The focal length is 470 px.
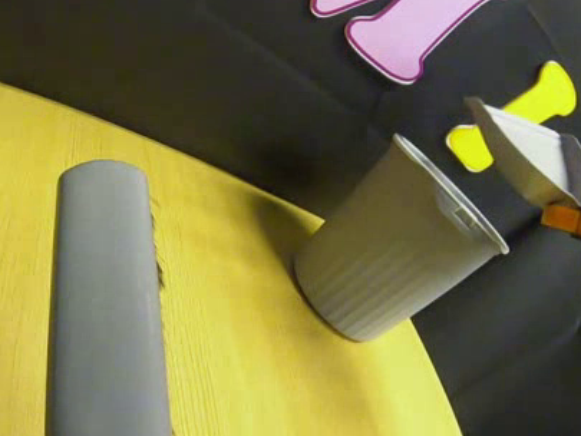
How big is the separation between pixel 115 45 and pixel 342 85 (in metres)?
0.32

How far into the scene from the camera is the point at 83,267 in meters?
0.12

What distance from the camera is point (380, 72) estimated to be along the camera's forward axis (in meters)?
0.66

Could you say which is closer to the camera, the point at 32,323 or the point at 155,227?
the point at 32,323

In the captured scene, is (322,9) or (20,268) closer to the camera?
(20,268)

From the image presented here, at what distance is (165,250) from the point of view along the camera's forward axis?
47.0 cm

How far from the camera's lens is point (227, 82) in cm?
61.1

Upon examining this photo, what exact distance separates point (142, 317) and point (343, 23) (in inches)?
23.29

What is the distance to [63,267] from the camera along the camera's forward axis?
118 mm

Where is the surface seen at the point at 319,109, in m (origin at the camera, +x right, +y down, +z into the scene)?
(0.052, -0.183, 0.682)

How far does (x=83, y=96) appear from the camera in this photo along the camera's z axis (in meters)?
0.57

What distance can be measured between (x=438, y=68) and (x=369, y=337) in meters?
0.46

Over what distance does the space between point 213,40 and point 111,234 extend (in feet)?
1.66

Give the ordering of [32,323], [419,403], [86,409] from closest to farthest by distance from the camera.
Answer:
[86,409] → [32,323] → [419,403]

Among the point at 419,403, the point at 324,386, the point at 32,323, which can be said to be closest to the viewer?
the point at 32,323

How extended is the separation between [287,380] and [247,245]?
0.740ft

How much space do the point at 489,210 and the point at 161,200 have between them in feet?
2.37

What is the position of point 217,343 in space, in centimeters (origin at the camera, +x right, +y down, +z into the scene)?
(-6.5, 13.3, 41.1)

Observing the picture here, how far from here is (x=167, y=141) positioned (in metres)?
0.66

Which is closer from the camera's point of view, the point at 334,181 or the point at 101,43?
the point at 101,43

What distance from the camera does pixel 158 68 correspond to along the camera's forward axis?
568 mm

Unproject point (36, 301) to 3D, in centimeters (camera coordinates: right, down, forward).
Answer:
(-18.9, 7.1, 30.0)

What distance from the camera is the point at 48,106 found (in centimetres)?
55.7
